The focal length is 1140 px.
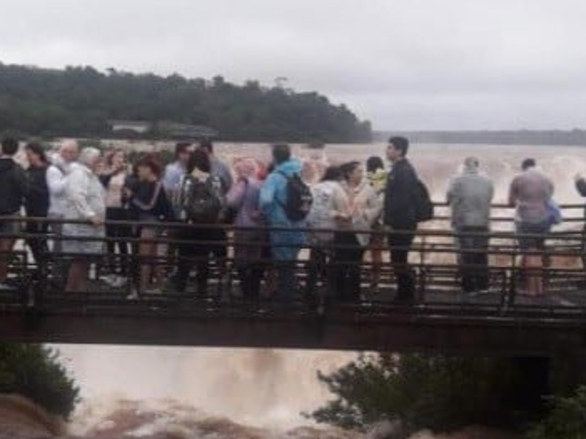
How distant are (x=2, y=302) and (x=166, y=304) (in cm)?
155

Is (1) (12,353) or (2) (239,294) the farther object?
(1) (12,353)

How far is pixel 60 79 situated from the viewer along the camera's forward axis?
72.4m

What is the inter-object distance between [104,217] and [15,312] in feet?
4.16

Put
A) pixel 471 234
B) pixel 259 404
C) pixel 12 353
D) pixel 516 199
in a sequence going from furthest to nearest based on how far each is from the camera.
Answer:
pixel 259 404 → pixel 12 353 → pixel 516 199 → pixel 471 234

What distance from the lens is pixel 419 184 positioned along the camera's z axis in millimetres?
11221

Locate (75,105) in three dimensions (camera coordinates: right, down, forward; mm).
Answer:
(-13162, -6891, 68805)

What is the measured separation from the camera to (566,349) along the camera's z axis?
36.7 feet

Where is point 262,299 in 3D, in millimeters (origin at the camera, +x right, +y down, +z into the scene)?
(-287, 765, 10845)

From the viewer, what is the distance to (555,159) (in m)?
54.9

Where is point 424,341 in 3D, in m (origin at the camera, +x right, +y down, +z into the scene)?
(1.26, 1.17, 10.95)

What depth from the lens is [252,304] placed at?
35.5 ft

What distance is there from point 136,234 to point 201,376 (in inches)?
397

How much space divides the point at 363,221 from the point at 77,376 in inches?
479

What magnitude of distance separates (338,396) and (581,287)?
16.0 ft

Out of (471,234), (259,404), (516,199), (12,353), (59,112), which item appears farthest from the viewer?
(59,112)

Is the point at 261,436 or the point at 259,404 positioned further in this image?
the point at 259,404

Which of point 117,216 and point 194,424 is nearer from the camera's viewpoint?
point 117,216

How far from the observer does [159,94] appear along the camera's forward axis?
235ft

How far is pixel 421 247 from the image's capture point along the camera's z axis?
11.0m

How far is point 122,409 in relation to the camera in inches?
657

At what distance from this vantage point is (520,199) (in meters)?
12.5

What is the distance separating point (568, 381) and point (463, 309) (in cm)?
138
